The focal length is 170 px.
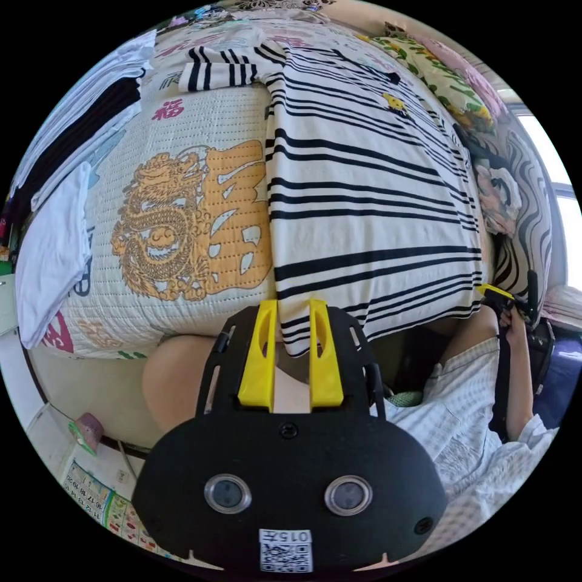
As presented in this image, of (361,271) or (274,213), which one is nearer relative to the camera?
(274,213)

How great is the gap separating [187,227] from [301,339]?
15.0 cm

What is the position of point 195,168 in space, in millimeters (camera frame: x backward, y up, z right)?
(-114, 118, -91)

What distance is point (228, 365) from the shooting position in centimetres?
7.2

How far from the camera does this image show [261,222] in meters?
0.137

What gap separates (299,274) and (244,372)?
9.9cm

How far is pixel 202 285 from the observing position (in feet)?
0.439

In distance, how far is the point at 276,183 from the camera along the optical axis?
0.412ft

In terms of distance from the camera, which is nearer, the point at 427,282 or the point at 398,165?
the point at 398,165

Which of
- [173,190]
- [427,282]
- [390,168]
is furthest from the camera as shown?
[427,282]

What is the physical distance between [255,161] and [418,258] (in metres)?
0.218

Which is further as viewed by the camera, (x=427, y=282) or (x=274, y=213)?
(x=427, y=282)

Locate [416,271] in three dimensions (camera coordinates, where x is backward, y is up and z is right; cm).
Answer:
(-18.5, 3.2, 15.9)

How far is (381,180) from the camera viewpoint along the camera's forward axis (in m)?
0.155

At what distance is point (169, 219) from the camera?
116 mm

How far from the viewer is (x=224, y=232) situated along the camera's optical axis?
131 millimetres

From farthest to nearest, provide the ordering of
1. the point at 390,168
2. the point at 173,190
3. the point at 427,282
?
the point at 427,282 > the point at 390,168 > the point at 173,190

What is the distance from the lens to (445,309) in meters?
0.229

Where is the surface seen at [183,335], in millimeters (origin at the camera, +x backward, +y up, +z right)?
(-157, -42, -118)

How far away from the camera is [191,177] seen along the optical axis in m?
0.115

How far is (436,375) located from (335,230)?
36.3 cm

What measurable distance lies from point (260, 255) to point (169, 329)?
0.394ft

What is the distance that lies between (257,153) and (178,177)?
7.8cm
